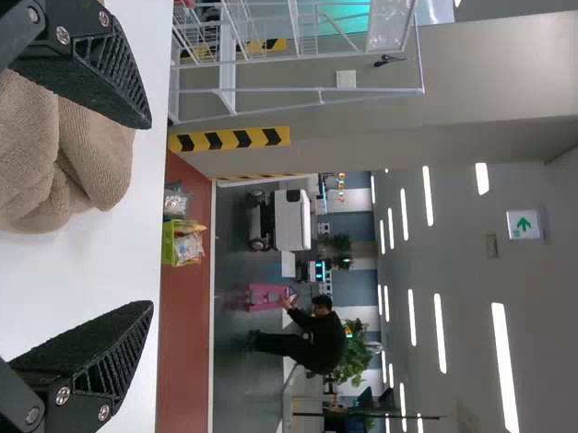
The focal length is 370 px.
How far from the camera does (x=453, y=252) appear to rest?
516.0 cm

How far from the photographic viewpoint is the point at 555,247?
8.847 ft

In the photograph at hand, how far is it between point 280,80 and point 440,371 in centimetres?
578.5

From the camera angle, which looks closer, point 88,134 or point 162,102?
point 88,134

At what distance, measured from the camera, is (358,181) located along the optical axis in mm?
9329

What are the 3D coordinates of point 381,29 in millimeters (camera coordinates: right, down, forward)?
(424, -863, 1650)

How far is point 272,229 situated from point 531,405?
3.069m

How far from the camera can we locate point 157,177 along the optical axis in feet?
1.828

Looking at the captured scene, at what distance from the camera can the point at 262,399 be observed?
464.0cm

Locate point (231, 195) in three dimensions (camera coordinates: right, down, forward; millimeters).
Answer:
(-582, -213, 3715)

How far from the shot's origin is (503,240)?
3.540 metres

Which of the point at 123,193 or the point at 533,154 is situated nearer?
the point at 123,193

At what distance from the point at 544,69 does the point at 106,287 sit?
2.526 m

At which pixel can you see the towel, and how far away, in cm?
(81, 165), 32.6 cm

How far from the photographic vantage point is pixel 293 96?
2.288 meters

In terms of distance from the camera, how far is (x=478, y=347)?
4.353m

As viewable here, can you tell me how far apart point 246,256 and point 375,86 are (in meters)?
2.589
